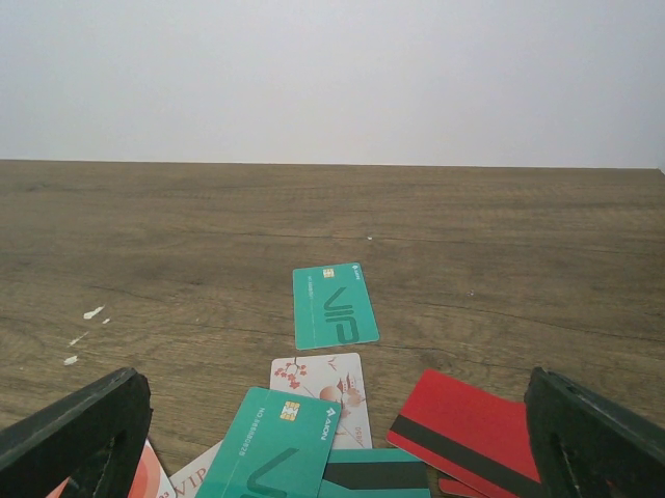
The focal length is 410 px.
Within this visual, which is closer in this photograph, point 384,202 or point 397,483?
point 397,483

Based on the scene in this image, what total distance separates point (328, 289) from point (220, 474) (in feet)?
0.480

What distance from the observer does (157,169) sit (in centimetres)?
52.6

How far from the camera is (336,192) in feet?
1.439

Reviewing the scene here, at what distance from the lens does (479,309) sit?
0.277 m

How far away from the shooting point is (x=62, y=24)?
467 millimetres

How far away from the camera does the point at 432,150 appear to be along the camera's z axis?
18.70 inches

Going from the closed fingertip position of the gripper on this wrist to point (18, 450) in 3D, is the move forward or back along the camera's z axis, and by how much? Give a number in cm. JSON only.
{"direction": "back", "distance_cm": 3.6}

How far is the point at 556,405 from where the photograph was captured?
8.2 centimetres

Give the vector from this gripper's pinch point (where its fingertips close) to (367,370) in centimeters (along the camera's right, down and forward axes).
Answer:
(2.0, 3.8, 14.5)

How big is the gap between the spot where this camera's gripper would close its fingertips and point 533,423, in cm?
4.5

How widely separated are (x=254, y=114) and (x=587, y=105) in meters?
0.368

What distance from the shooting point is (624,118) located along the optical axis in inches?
16.54

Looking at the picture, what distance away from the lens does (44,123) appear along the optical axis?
54.7 cm

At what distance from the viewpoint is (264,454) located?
198 millimetres

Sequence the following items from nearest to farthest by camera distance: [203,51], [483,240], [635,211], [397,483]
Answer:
1. [397,483]
2. [483,240]
3. [635,211]
4. [203,51]

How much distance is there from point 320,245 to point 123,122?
0.352 meters

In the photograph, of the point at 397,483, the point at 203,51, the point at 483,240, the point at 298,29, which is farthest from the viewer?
the point at 203,51

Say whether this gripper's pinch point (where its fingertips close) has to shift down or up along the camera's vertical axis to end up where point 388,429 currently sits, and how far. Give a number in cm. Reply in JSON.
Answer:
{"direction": "down", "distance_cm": 5.9}

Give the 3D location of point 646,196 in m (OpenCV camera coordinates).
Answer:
(0.309, -0.051, 0.391)

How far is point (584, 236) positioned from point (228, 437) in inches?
12.59

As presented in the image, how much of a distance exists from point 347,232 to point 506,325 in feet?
0.522

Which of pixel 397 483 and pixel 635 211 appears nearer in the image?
pixel 397 483

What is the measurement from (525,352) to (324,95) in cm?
34.6

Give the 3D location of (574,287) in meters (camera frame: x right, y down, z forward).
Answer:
(0.175, 0.028, 0.290)

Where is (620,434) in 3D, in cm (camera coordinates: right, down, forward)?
(4.7, 3.0, 6.5)

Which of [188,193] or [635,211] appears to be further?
[188,193]
